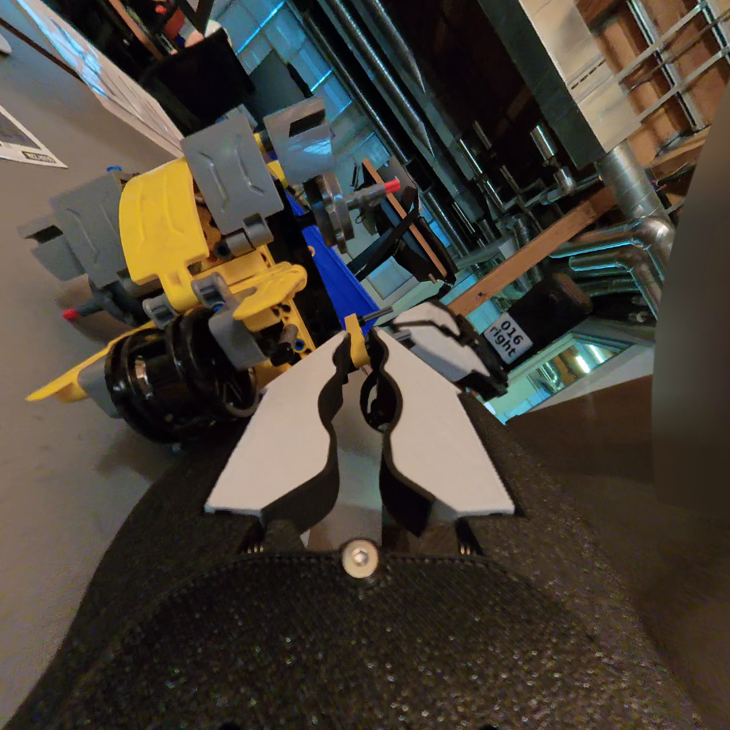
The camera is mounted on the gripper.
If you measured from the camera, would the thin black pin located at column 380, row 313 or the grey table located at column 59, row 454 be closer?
The grey table is closest.

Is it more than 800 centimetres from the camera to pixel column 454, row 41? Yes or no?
no

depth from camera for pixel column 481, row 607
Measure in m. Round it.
Its depth is about 0.05 metres.

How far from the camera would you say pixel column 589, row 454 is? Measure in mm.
Pixel column 589, row 454 sits about 270 millimetres away.

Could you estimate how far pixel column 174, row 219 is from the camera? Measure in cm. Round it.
Close to 11 centimetres.

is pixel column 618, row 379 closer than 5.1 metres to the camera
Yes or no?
yes

